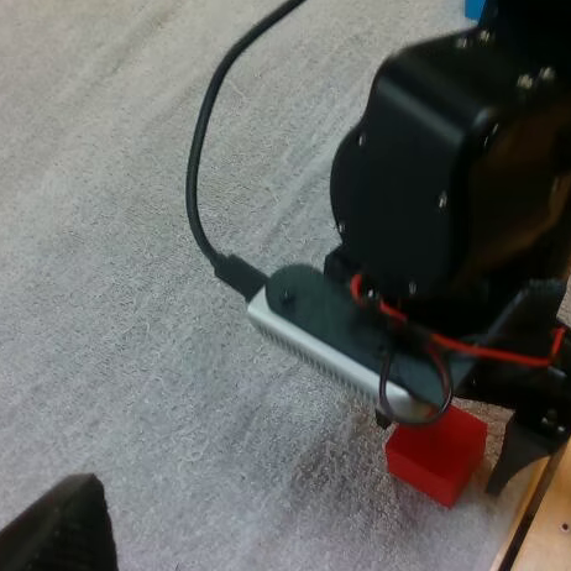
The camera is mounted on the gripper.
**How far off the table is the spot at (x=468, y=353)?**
176 mm

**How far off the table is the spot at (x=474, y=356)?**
174 mm

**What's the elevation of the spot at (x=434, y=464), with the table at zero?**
40 mm

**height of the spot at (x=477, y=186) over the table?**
247 mm

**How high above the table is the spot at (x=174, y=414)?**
0 mm

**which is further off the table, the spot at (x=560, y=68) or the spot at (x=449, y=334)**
the spot at (x=560, y=68)

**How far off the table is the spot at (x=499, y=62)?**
258 mm

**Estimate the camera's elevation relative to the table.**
408 mm

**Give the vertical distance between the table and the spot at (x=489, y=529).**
0 mm

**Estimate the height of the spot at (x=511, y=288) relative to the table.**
178 mm

